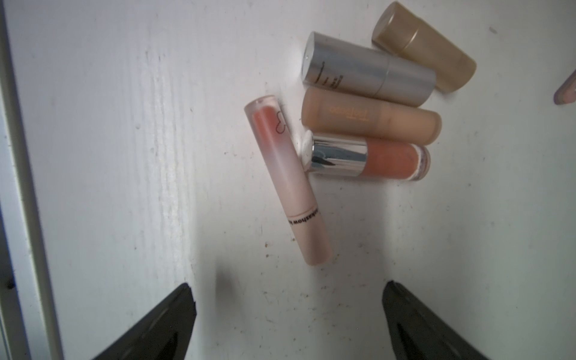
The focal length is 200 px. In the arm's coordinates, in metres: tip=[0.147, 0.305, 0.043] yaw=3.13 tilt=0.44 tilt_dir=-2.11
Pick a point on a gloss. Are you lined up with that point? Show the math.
Gloss: at (364, 156)
Spot straight below the gripper: (278, 259)
Offset right in the image ≈ 0.045 m
Offset up in the image ≈ 0.061 m
Image right, in the arm's axes = (cos(yaw), sin(yaw)) = (cos(3.13), sin(3.13)) = (-1.000, 0.012)
Image up, in the arm's axes = (-sin(yaw), cos(yaw)) = (-0.012, -1.000)
Move = offset right * image right + offset up * image up = 0.045 * (-1.000, 0.012) + 0.061 * (-0.012, -1.000) = (-0.046, -0.060) m
New position = tip + move = (0.147, 0.305) + (-0.046, -0.060) = (0.101, 0.245) m
Length of the move = sqrt((-0.046)^2 + (-0.060)^2) = 0.076 m
Lined up (within 0.02 m)? 0.076 >= 0.02, so no
